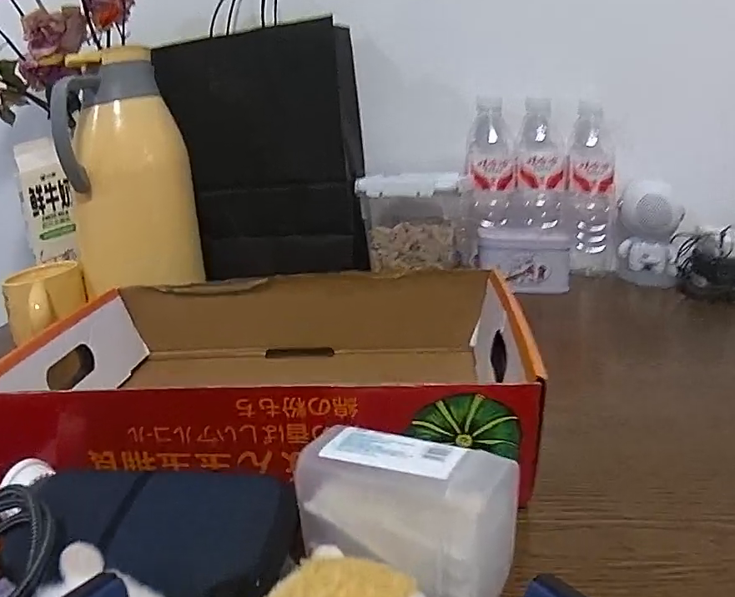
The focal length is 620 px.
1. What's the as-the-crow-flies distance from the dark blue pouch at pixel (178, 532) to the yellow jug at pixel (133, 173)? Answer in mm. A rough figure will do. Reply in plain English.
Somewhere around 486 millimetres.
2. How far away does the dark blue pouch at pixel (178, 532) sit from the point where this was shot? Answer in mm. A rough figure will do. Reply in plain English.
228 millimetres.
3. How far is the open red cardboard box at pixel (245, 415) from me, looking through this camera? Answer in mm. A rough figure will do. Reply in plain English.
It's about 297 millimetres away.
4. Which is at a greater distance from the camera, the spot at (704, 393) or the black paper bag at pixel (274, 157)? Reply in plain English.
My answer is the black paper bag at pixel (274, 157).
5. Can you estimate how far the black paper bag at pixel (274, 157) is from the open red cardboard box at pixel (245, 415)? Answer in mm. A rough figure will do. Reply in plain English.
It's about 494 millimetres.
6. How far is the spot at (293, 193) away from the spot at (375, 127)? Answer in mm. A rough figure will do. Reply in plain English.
164 millimetres
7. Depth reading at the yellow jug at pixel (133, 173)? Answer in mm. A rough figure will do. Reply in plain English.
Depth: 620 millimetres.
